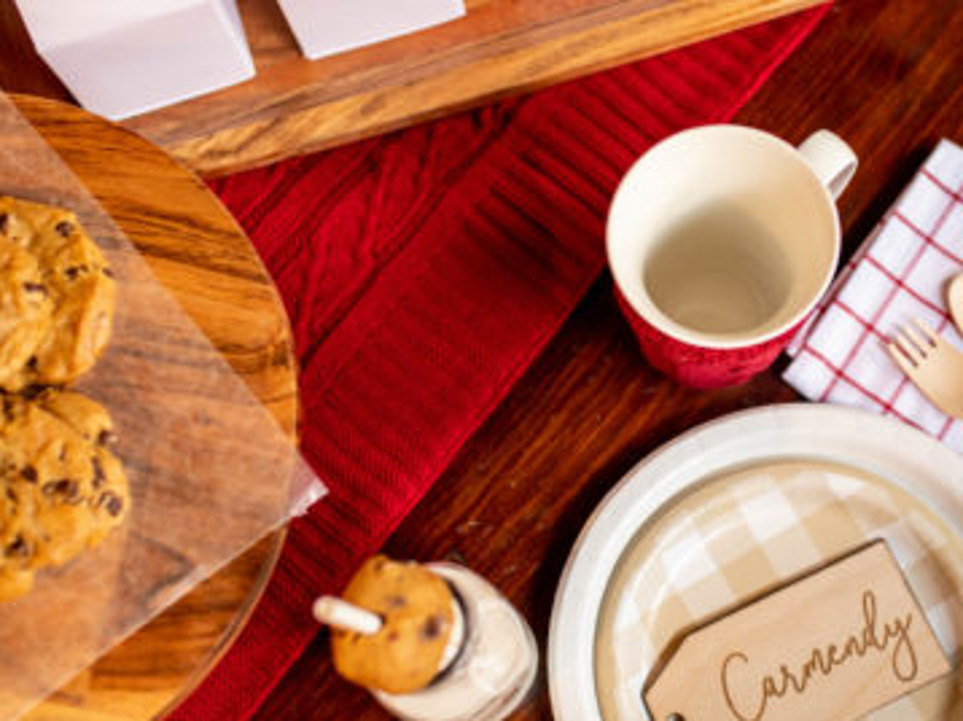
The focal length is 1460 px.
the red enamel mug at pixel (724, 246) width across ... 117 mm.
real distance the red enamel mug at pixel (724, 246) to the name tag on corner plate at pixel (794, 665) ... 186 mm.
